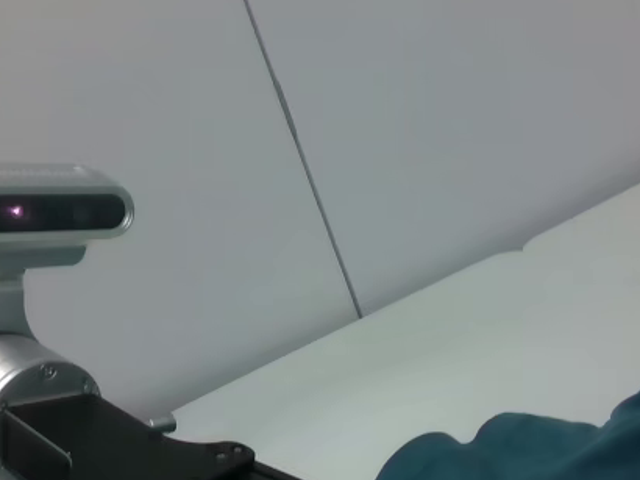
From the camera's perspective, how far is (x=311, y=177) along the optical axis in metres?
0.860

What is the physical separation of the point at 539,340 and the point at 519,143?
277 millimetres

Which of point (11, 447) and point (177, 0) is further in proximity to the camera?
point (177, 0)

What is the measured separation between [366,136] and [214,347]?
0.775 feet

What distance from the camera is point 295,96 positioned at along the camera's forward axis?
33.12 inches

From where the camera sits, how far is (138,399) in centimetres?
83.8

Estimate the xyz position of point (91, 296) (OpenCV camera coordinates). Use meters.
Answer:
(-0.199, 0.049, 0.813)

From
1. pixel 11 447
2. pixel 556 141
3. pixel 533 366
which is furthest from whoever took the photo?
pixel 556 141

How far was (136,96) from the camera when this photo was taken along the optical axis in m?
0.799

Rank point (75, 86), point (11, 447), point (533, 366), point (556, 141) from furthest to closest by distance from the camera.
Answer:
1. point (556, 141)
2. point (75, 86)
3. point (533, 366)
4. point (11, 447)

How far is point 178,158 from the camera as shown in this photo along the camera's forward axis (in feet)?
2.685

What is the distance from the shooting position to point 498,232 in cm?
92.7

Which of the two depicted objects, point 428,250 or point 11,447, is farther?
point 428,250

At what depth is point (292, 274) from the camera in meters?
0.869

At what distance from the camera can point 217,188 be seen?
83.4cm

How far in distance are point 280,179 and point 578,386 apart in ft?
1.134

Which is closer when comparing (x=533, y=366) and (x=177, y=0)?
(x=533, y=366)

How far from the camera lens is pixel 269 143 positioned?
842mm

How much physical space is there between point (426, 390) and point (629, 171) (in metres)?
0.403

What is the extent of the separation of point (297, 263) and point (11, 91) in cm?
28.7

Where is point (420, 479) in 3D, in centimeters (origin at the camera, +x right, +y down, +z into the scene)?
(6.0, 14.2, 55.8)

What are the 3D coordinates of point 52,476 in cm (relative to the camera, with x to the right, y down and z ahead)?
(-10.2, 9.0, 35.5)

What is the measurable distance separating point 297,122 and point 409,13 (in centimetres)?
13.8
